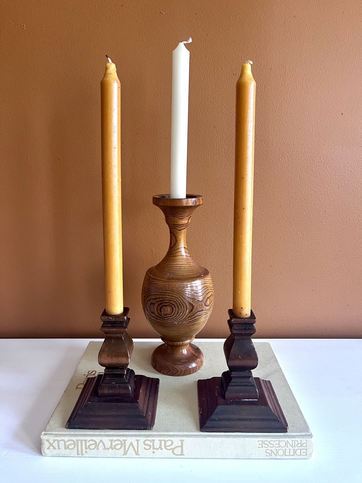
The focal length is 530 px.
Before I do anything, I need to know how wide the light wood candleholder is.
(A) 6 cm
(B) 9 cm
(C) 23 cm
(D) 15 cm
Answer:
B
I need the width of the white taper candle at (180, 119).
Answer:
2 cm
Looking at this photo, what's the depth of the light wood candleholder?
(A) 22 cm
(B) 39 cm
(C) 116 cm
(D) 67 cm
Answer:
D
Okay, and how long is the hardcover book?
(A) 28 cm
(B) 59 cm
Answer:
A
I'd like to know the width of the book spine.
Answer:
2 cm
